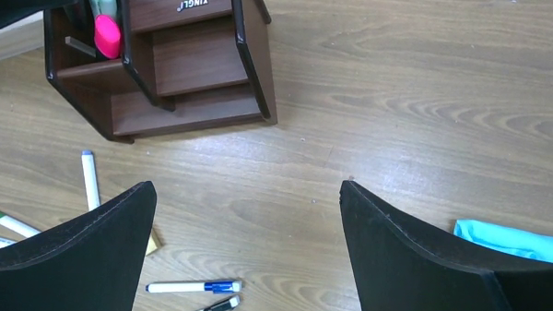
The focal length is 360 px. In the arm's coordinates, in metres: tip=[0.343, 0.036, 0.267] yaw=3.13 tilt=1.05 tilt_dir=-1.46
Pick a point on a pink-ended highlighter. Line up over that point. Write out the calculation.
Pink-ended highlighter: pixel (107, 36)
Spot straight below the gripper: (303, 198)
Offset right in the picture ≈ -0.141 m
Offset up in the picture ≈ 0.130 m
Picture right, in the arm's axes = (cos(yaw), sin(yaw)) = (cos(3.13), sin(3.13)) = (-1.000, 0.012)
Picture up, in the arm's axes = (-sin(yaw), cos(yaw)) = (-0.012, -1.000)
Move = offset right × picture right + offset up × picture up = -0.141 × (-1.000, 0.012) + 0.130 × (-0.012, -1.000) = (0.139, -0.132) m
Target = tip + move = (0.343, 0.036) + (0.139, -0.132) = (0.482, -0.096) m
Length of the move = √(0.139² + (-0.132)²) = 0.192 m
Lined up to begin with (within 0.02 m)? 0.192 ≥ 0.02, so no
